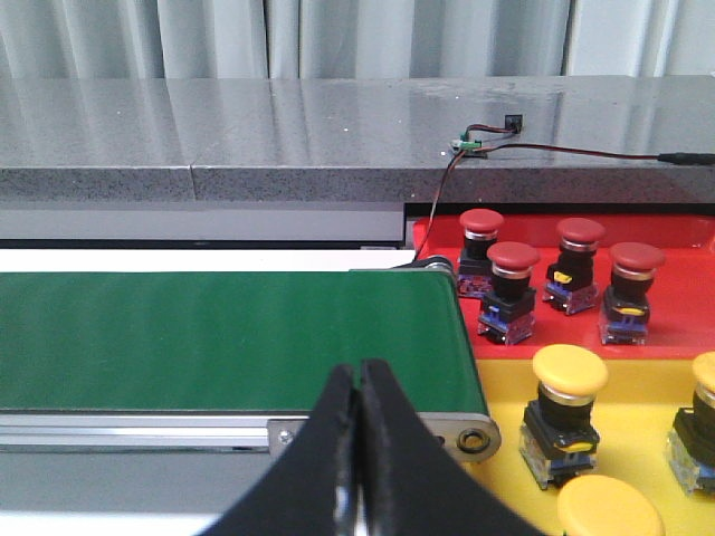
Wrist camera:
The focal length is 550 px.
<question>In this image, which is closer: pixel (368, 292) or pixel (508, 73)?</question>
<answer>Pixel (368, 292)</answer>
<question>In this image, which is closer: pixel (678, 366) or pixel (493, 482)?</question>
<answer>Pixel (493, 482)</answer>
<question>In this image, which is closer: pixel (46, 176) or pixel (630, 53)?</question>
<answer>Pixel (46, 176)</answer>
